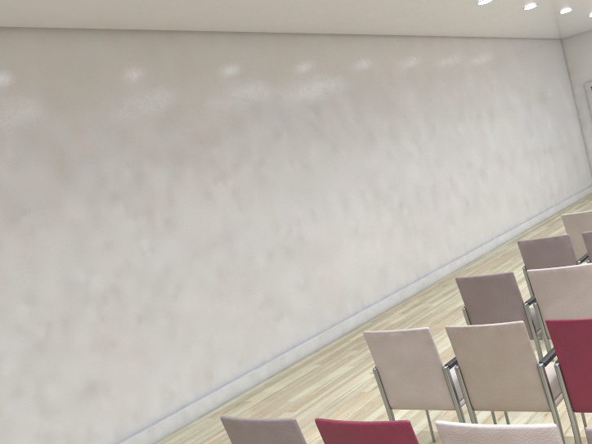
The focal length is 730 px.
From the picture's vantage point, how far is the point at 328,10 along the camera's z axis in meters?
7.59

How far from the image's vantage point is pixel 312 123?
8.49m

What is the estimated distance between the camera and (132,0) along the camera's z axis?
563cm

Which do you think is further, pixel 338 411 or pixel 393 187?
pixel 393 187

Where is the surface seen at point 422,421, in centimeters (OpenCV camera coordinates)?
(88, 139, 509)

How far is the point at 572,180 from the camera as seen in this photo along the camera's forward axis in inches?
601

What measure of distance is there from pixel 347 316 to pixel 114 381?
3273mm

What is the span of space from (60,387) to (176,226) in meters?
1.76

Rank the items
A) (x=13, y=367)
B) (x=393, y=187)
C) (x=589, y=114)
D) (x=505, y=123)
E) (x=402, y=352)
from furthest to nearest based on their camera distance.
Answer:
(x=589, y=114)
(x=505, y=123)
(x=393, y=187)
(x=13, y=367)
(x=402, y=352)

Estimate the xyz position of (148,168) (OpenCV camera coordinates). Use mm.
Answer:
(-1320, -485, 6514)

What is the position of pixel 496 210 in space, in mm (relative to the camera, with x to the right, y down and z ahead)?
(3363, -193, 12070)

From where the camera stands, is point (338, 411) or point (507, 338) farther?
point (338, 411)

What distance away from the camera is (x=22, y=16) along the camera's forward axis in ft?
17.7

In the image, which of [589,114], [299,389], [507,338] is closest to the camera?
[507,338]

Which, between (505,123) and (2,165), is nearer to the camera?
(2,165)

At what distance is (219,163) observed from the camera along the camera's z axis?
7207 mm

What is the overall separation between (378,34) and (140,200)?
497cm

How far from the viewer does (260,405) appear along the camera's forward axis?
20.9ft

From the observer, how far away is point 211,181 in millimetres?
7086

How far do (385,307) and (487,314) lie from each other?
12.6ft

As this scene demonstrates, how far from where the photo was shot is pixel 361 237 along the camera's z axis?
8907 millimetres

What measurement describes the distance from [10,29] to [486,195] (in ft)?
27.2

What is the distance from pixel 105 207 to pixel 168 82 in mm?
1456
